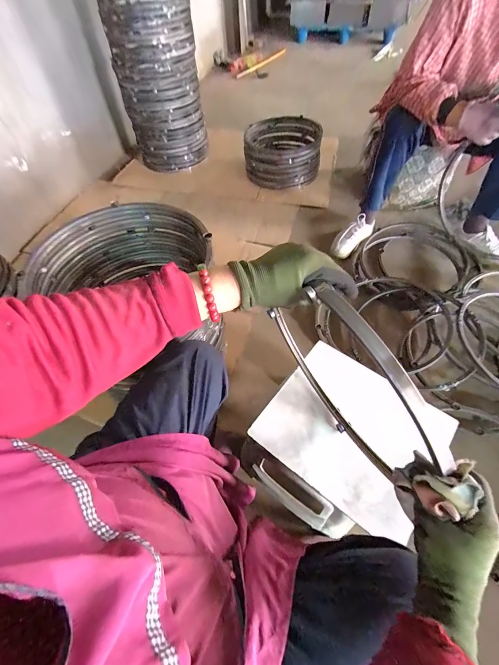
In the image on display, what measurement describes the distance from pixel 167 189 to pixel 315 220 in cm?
80.3

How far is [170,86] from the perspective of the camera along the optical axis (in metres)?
1.473

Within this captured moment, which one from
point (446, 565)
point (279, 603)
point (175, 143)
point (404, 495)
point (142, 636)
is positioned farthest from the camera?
point (175, 143)

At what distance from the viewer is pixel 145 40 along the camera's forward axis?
1.311 metres

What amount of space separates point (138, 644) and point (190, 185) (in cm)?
173.8

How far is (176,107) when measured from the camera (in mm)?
1552

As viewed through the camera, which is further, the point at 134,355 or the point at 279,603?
the point at 279,603

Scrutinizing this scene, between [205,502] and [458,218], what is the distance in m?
1.599

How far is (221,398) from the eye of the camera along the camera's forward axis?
584 millimetres

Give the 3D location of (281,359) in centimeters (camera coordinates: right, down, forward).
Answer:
(13.2, 11.0, 125.3)

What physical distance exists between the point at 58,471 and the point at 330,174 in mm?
1778

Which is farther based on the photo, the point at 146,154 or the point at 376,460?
the point at 146,154

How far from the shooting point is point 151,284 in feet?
1.006

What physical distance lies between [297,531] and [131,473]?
1.775ft

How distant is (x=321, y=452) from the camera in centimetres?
60.3

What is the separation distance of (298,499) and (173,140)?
1796 millimetres

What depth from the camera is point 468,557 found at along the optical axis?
271 millimetres

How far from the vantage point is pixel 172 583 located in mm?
264

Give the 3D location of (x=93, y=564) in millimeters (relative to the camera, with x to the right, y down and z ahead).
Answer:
(-98, 147, 192)

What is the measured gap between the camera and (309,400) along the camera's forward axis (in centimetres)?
65.4

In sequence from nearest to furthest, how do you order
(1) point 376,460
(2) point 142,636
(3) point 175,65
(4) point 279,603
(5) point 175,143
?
(2) point 142,636
(4) point 279,603
(1) point 376,460
(3) point 175,65
(5) point 175,143

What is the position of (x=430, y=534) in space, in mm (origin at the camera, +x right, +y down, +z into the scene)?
(178, 198, 297)

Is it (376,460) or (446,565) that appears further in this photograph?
(376,460)
